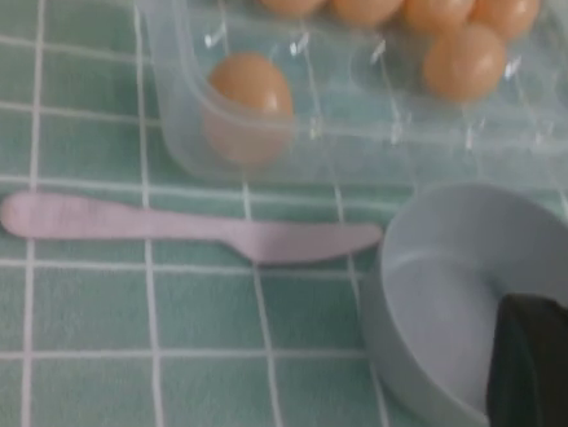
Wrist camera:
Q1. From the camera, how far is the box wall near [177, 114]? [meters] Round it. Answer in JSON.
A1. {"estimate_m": 0.33}

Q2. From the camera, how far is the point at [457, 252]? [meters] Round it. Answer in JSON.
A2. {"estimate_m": 0.38}

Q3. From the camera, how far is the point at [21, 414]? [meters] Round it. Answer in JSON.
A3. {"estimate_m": 0.28}

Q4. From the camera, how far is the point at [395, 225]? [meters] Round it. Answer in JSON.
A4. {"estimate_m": 0.34}

